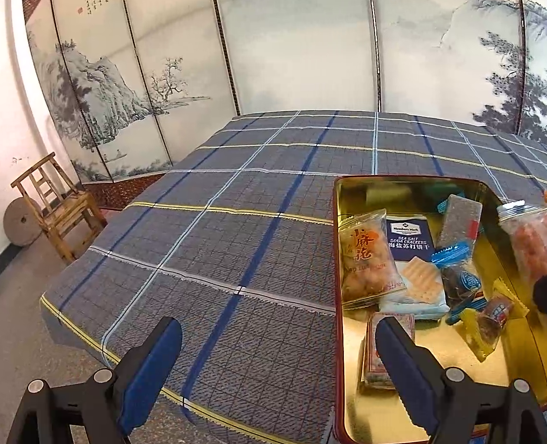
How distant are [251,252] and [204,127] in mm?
929

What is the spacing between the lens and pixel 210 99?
0.940 meters

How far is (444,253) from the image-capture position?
0.590 ft

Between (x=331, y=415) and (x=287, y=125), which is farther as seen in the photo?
(x=287, y=125)

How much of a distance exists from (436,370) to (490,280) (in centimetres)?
18.8

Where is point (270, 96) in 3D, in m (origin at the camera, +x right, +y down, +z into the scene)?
(-0.011, -0.435, 0.848)

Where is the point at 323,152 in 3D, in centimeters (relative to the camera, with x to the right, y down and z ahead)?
(8.3, -11.7, 43.5)

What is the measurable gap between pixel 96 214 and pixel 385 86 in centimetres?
177.8

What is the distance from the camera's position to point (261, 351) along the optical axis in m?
0.175

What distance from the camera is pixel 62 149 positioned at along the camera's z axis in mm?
1442

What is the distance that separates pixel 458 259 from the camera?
0.176 meters

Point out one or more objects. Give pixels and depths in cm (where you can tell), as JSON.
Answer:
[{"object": "stone wheel", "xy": [22, 223]}, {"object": "wooden chair", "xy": [59, 208], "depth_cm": 141.4}, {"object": "bag", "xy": [541, 247]}]

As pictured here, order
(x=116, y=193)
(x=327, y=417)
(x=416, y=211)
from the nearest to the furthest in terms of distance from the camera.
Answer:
(x=327, y=417)
(x=416, y=211)
(x=116, y=193)

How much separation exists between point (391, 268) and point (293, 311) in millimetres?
82

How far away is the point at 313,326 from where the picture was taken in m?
0.186

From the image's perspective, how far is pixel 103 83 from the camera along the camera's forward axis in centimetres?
102.5

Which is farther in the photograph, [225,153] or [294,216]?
[225,153]

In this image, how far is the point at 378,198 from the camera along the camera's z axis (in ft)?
0.866
